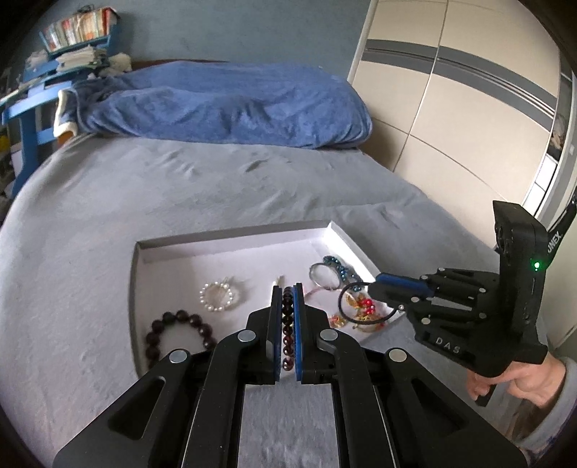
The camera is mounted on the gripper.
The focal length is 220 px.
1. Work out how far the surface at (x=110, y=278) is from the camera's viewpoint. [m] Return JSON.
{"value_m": 0.208}
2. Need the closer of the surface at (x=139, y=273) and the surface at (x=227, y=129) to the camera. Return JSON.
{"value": "surface at (x=139, y=273)"}
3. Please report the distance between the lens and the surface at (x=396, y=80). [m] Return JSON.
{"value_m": 1.190}
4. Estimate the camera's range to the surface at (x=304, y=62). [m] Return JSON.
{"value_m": 1.349}
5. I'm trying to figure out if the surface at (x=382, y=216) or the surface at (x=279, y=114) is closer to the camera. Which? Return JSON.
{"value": "surface at (x=382, y=216)"}
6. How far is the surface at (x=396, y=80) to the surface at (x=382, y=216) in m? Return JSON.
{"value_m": 1.428}
